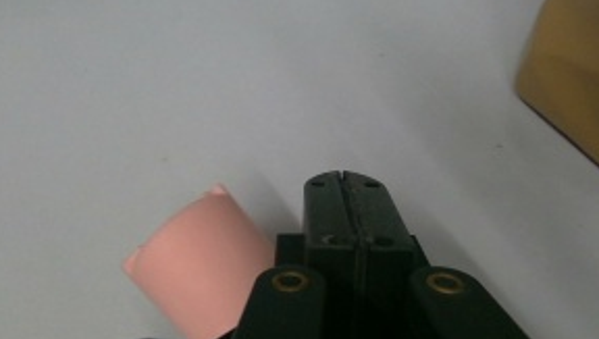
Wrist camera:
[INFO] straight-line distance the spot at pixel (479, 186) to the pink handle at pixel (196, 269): 8.4 cm.
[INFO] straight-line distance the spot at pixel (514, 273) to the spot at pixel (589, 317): 2.0 cm.
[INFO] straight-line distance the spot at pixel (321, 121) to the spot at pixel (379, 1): 5.2 cm.
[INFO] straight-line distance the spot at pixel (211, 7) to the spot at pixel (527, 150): 11.9 cm.
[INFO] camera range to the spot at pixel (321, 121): 14.5 cm.
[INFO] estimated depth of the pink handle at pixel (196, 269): 9.6 cm.
